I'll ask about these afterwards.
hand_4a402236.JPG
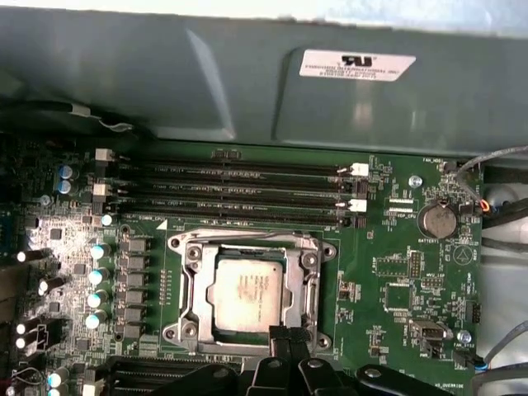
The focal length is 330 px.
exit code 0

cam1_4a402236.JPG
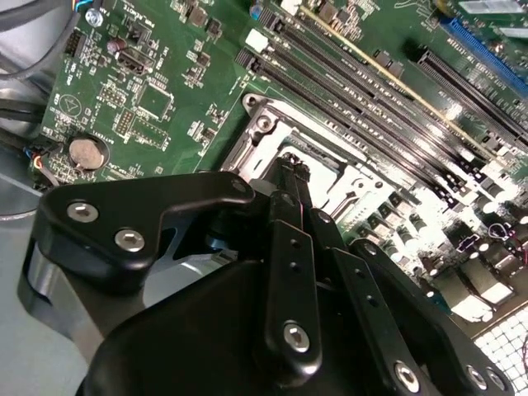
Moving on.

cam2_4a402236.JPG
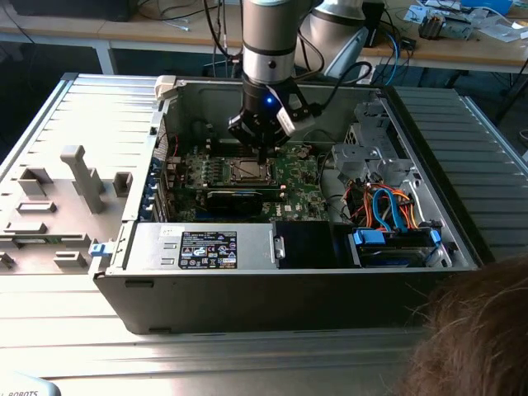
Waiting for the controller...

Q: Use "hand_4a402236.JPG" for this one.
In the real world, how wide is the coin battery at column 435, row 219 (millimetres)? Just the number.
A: 22
